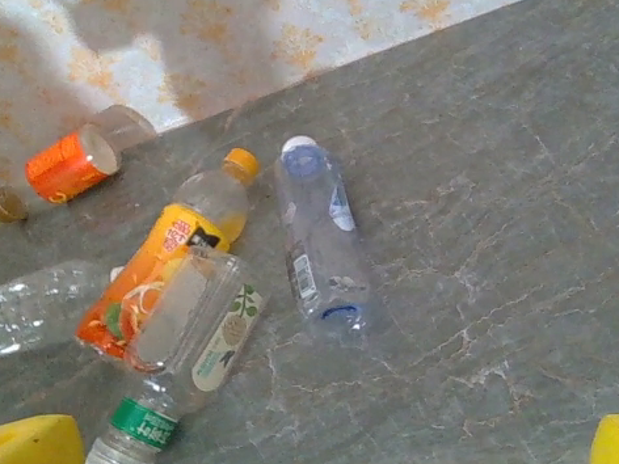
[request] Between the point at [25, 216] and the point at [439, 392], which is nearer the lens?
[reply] Should be the point at [439, 392].
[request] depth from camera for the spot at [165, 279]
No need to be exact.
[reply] 39 cm, roughly.
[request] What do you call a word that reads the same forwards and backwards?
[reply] A palindrome
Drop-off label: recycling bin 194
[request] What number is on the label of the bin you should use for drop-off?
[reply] The drop-off bin is number 194.
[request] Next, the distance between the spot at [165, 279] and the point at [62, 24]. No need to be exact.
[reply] My estimate is 32 cm.
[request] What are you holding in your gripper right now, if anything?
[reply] Nothing at all
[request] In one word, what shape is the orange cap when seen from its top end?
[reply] Round
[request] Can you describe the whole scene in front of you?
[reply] Several empty-looking plastic bottles lie on a grey, marble-patterned surface, mostly towards the left. Behind them is a pale backdrop with an orange floral pattern. Yellow fingertips show at the two bottom corners of the view.
